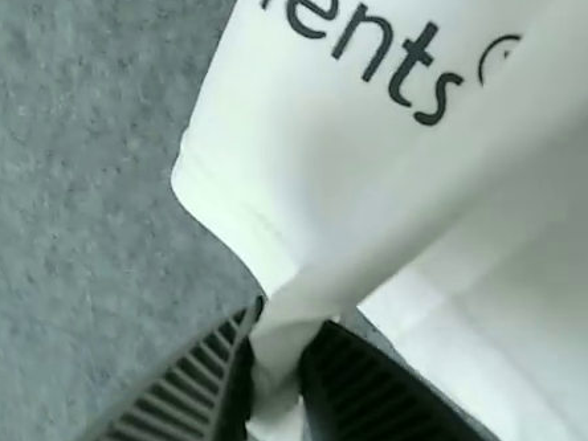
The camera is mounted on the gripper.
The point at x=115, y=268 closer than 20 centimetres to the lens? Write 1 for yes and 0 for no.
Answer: 0
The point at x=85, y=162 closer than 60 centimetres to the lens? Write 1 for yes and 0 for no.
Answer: 1
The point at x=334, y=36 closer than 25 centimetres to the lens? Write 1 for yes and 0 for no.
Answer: 1
